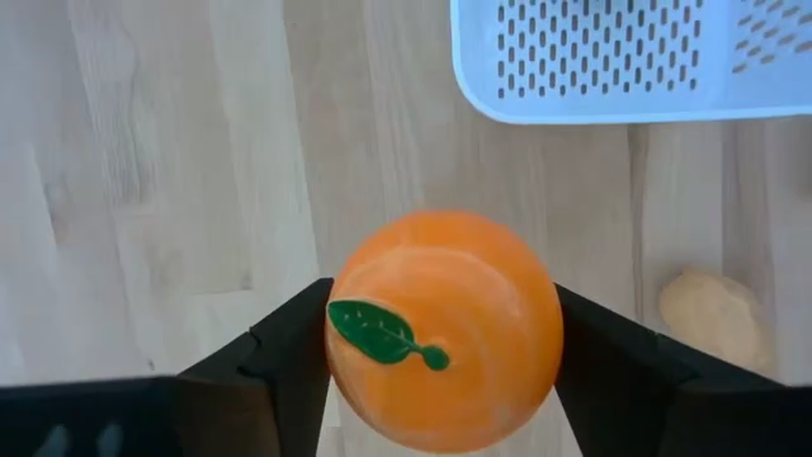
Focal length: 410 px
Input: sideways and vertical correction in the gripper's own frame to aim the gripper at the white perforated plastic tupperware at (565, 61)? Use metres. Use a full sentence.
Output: The gripper should go 0.076 m to the right and 0.067 m up.
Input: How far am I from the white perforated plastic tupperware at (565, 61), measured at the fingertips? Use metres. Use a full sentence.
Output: The distance separating the white perforated plastic tupperware at (565, 61) from the fingertips is 0.180 m.
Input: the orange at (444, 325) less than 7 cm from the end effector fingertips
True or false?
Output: true
